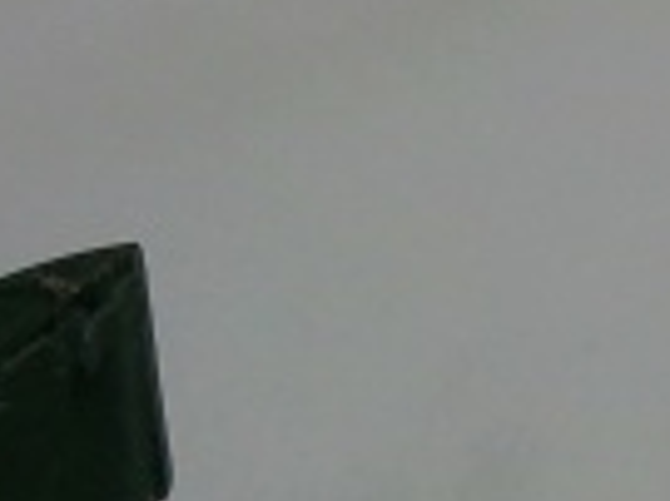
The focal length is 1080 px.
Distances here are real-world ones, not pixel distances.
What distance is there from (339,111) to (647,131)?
80 millimetres

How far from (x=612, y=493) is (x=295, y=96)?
0.149m

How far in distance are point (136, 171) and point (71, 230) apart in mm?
24

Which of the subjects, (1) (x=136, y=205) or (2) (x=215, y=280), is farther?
(1) (x=136, y=205)

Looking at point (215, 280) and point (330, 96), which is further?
point (330, 96)

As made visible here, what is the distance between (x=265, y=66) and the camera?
0.307 metres

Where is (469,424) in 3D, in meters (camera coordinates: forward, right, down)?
(0.203, 0.025, 0.033)

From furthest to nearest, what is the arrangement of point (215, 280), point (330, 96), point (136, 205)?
point (330, 96) → point (136, 205) → point (215, 280)

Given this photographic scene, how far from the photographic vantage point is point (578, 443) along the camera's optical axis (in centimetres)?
19.4

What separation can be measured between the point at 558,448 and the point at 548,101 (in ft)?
0.369

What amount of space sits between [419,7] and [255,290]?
12.1 centimetres

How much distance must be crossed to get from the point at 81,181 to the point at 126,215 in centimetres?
2.0

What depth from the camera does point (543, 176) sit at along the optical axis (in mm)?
254

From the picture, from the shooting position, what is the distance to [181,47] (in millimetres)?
323

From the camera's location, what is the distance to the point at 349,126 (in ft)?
0.920

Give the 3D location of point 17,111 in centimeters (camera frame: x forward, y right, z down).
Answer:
(30.8, -8.0, -3.6)

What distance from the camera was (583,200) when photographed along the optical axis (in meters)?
0.245

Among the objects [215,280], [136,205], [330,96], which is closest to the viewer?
[215,280]

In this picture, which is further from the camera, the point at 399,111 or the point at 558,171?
the point at 399,111

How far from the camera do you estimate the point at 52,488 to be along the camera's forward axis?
7.8 centimetres

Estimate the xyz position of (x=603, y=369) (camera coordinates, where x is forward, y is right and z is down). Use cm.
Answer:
(20.6, 5.2, 2.3)

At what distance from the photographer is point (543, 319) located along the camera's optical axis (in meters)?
0.219

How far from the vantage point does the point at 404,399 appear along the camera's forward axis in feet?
0.689
